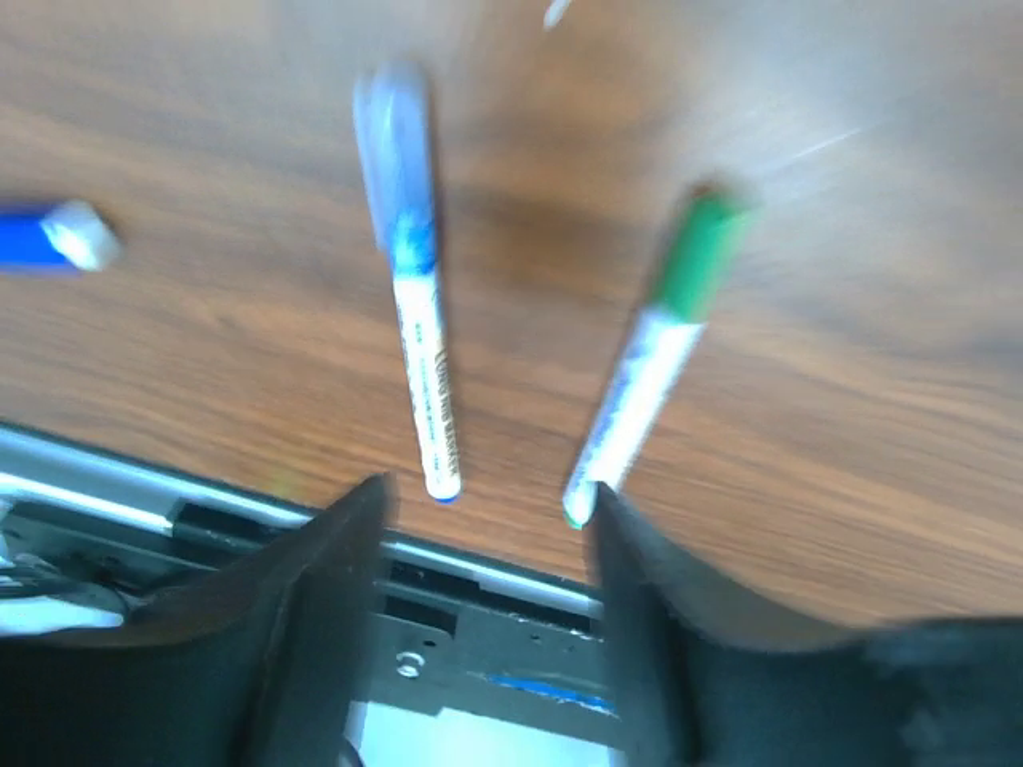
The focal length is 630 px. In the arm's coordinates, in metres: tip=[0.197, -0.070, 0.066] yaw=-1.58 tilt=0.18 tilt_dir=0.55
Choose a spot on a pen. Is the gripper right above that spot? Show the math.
Pen: at (673, 318)
Spot straight below the gripper: (509, 364)
Error right in the picture ≈ 0.043 m
Error up in the picture ≈ 0.026 m
Picture right, in the arm's axes = (cos(yaw), sin(yaw)) = (cos(-1.58), sin(-1.58)) = (-0.009, -1.000)
Picture up, in the arm's axes = (-sin(yaw), cos(yaw)) = (1.000, -0.009)
Move = error right × picture right + error up × picture up = 0.043 × (-0.009, -1.000) + 0.026 × (1.000, -0.009) = (0.026, -0.043) m
Goal = tip + move = (0.197, -0.070) + (0.026, -0.043) = (0.223, -0.113) m
Length of the move = √(0.026² + (-0.043)²) = 0.050 m
Lined up (within 0.02 m)? 0.050 ≥ 0.02, so no
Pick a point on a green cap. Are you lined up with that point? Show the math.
Green cap: at (700, 251)
Spot straight below the gripper: (509, 364)
Error right in the picture ≈ 0.047 m
Error up in the picture ≈ 0.043 m
Picture right, in the arm's axes = (cos(yaw), sin(yaw)) = (cos(-1.58), sin(-1.58)) = (-0.009, -1.000)
Picture up, in the arm's axes = (-sin(yaw), cos(yaw)) = (1.000, -0.009)
Move = error right × picture right + error up × picture up = 0.047 × (-0.009, -1.000) + 0.043 × (1.000, -0.009) = (0.043, -0.047) m
Goal = tip + move = (0.197, -0.070) + (0.043, -0.047) = (0.240, -0.117) m
Length of the move = √(0.043² + (-0.047)²) = 0.064 m
Lined up (within 0.02 m)? 0.064 ≥ 0.02, so no
